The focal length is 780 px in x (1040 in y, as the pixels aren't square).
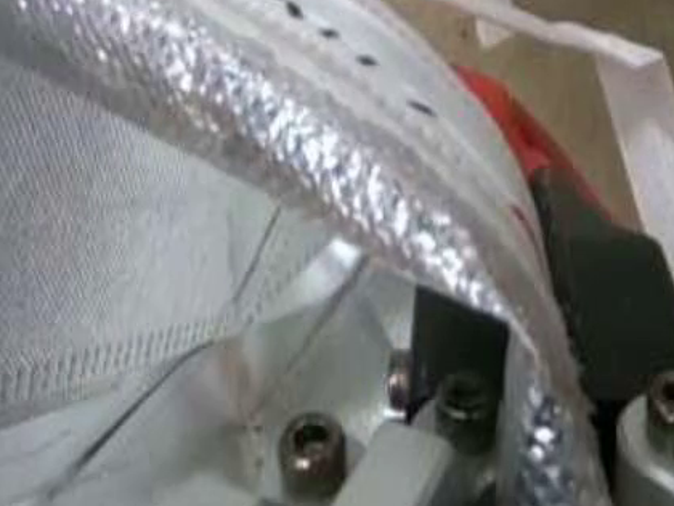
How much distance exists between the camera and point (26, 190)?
17.7 centimetres

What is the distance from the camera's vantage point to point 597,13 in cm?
99.0

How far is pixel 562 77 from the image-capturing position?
95.0 cm

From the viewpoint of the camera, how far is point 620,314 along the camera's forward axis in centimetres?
10.6

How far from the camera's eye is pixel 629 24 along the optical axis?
96.3 cm

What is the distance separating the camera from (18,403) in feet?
0.63

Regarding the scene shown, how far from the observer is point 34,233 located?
0.595 ft
